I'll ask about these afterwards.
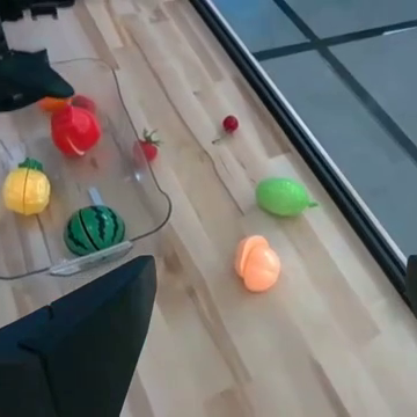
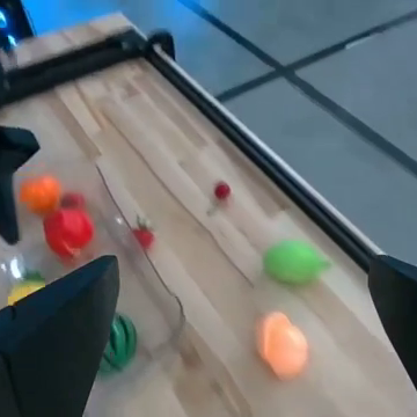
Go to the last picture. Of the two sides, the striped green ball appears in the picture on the left.
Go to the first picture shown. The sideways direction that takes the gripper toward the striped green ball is left.
